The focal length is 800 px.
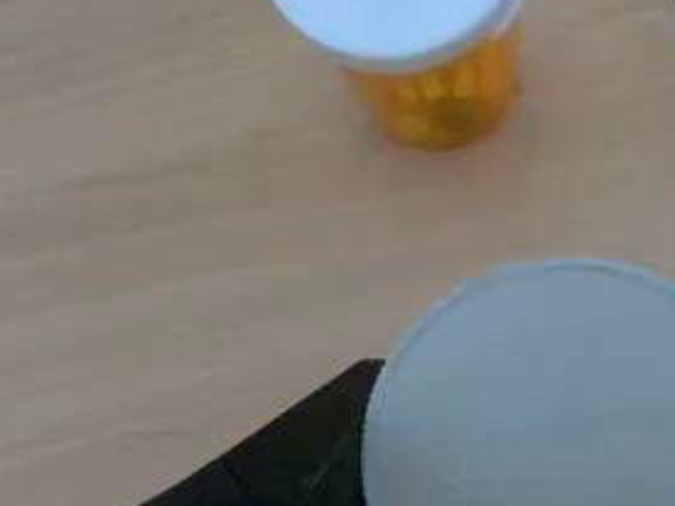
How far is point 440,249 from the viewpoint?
0.187 metres

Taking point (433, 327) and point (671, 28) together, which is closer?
point (433, 327)

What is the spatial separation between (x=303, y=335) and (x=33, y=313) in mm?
68

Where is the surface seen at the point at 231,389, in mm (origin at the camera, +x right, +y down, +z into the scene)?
(-24, 32, 195)

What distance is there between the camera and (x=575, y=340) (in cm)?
8.6

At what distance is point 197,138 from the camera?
206 millimetres

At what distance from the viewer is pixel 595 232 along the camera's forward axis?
178mm

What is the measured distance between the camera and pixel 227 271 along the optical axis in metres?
0.199

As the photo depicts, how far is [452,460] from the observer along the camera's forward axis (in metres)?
0.086

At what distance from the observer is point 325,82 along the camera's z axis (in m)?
0.200

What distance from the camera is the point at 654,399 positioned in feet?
0.269

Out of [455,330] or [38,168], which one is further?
[38,168]

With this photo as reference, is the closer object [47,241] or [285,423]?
[285,423]

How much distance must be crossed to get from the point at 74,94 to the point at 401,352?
0.154 metres

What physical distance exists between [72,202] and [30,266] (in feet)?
0.061

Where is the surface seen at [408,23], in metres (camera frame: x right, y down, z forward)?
(0.012, -0.037, 0.127)

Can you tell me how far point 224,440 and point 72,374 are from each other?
0.042 m

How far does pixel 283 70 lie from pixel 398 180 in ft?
0.135

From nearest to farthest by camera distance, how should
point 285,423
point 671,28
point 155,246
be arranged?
1. point 285,423
2. point 671,28
3. point 155,246

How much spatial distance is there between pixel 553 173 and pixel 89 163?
11.6cm

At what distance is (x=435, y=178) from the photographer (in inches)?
7.46

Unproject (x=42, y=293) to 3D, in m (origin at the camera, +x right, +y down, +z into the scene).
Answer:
(-0.071, 0.010, 0.210)

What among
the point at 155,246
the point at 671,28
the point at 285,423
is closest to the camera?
the point at 285,423
